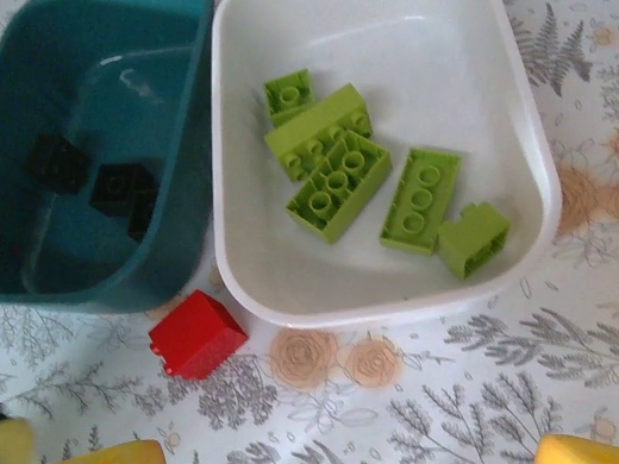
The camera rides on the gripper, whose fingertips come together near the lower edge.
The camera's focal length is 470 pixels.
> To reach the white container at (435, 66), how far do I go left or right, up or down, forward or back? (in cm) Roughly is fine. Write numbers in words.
Six centimetres to the right, seven centimetres up, twenty-eight centimetres forward
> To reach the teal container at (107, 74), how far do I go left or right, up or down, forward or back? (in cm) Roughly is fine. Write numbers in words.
Nineteen centimetres to the left, seven centimetres up, thirty-five centimetres forward
